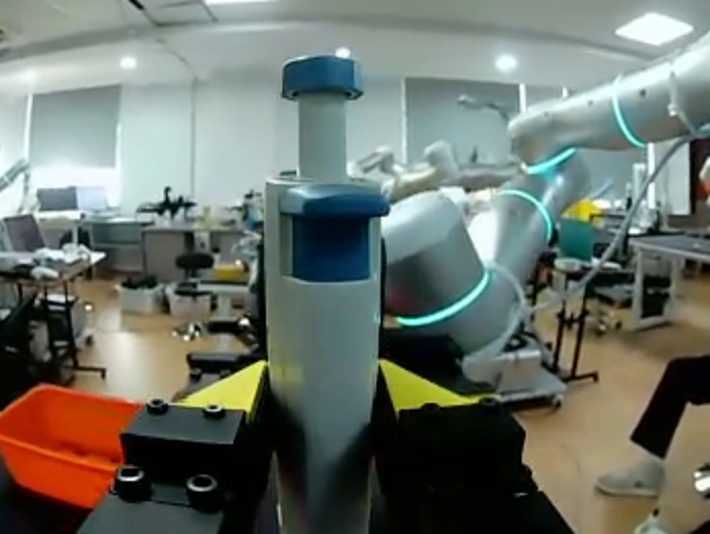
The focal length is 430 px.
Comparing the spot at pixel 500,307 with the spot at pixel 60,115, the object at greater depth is the spot at pixel 60,115.
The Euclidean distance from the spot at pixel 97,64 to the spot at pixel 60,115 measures 5.3 feet.
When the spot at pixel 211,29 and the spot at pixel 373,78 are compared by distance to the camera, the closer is the spot at pixel 211,29.
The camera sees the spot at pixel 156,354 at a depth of 8.8 feet.
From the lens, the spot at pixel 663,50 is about 11.3 feet away.
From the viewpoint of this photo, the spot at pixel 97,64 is 12.4 feet away.
